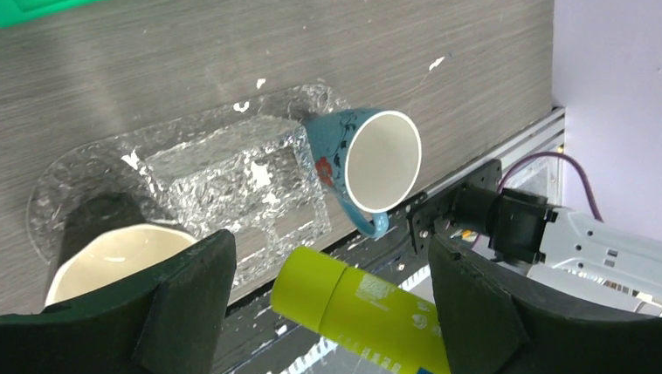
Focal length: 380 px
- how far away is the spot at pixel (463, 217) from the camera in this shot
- The range from the camera to the spot at pixel (463, 217) is 517 millimetres.
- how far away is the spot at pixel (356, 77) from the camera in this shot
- The range from the camera to the spot at pixel (356, 77) is 398 millimetres.
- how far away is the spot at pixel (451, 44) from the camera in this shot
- The range from the camera to the spot at pixel (451, 44) is 469 millimetres.
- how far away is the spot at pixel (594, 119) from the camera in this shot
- The range from the camera to the spot at pixel (594, 119) is 642 millimetres.
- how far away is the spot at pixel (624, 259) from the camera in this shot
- The range from the camera to the spot at pixel (624, 259) is 356 millimetres.
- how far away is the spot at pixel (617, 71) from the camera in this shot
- The range from the camera to the spot at pixel (617, 71) is 577 millimetres.
